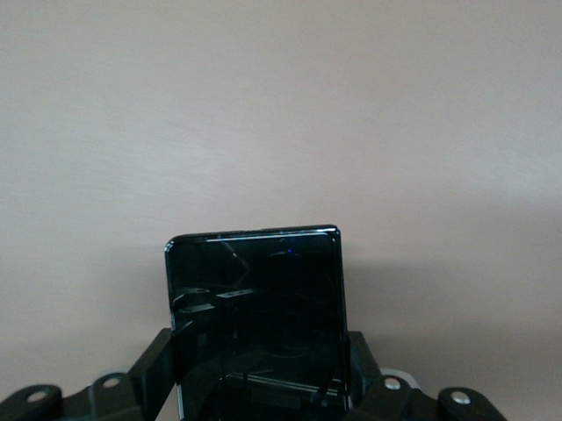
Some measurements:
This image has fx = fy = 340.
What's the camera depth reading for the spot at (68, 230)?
189mm
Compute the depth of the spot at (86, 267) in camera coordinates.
190mm
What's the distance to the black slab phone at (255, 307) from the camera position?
133mm
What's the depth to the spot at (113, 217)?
192mm
